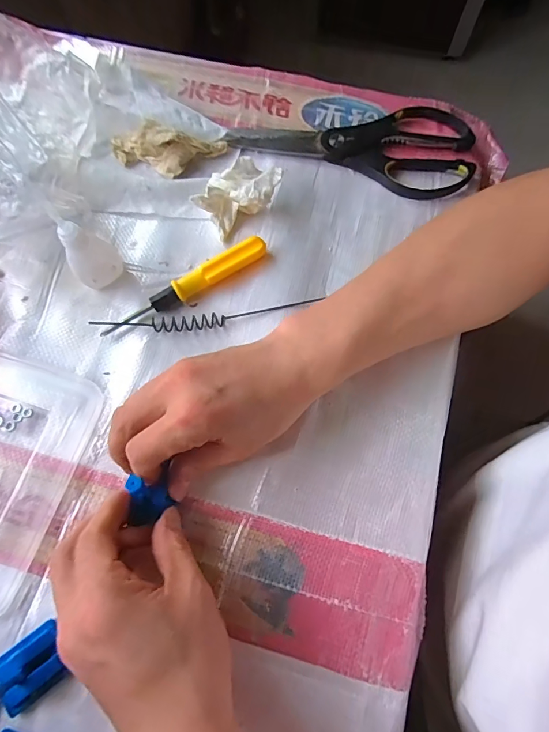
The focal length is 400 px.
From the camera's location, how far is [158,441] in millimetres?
226

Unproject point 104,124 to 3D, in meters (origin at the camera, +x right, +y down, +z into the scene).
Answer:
(-0.153, -0.218, 0.363)

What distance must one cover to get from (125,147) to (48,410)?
23.9 centimetres

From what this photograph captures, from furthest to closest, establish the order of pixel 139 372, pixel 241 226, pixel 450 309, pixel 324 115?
1. pixel 324 115
2. pixel 241 226
3. pixel 139 372
4. pixel 450 309

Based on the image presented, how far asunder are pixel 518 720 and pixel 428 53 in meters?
2.05

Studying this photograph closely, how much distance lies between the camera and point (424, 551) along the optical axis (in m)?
0.27

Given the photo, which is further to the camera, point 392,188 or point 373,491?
point 392,188

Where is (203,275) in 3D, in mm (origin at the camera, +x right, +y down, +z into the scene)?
(-55, -71, 314)

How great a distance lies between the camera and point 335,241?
0.34 m

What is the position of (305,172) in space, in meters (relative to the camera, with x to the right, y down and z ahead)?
(0.028, -0.173, 0.361)

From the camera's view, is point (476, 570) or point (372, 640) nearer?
point (372, 640)

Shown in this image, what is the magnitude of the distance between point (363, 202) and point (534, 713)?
35.8 cm

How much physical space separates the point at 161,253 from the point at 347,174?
179mm

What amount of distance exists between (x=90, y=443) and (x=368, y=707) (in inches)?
9.74

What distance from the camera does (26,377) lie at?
30.5 centimetres

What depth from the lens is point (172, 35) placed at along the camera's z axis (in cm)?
142.9

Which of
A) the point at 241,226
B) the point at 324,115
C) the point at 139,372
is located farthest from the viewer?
the point at 324,115

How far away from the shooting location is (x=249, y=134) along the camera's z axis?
1.209 ft

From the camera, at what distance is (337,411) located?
0.29 m

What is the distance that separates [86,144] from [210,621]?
0.40 m

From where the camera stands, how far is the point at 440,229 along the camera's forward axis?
0.909 ft

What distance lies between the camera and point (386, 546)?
0.875 ft

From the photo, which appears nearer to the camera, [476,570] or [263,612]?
[263,612]
